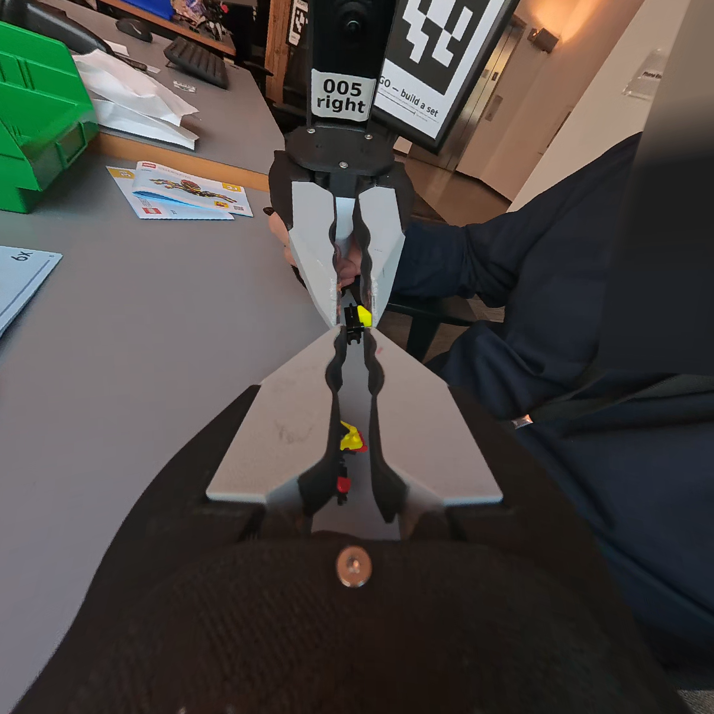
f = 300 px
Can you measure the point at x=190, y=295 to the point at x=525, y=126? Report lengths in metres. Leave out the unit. 5.558
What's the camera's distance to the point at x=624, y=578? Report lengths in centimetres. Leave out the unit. 21.7
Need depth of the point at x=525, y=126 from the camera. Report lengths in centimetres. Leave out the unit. 413.9
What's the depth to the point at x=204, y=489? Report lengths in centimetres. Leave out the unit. 6.5
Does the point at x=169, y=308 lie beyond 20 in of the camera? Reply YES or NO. NO
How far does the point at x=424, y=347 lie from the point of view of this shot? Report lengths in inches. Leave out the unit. 23.0
